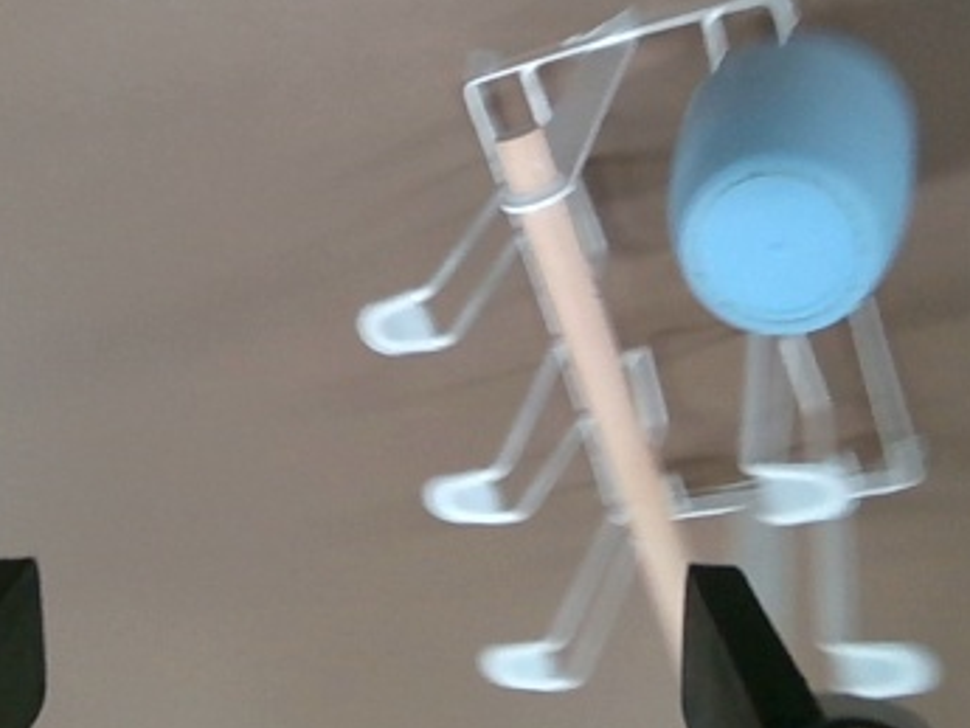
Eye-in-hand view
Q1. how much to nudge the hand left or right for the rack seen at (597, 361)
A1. 2.2 inches right

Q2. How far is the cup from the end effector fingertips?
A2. 6.8 inches

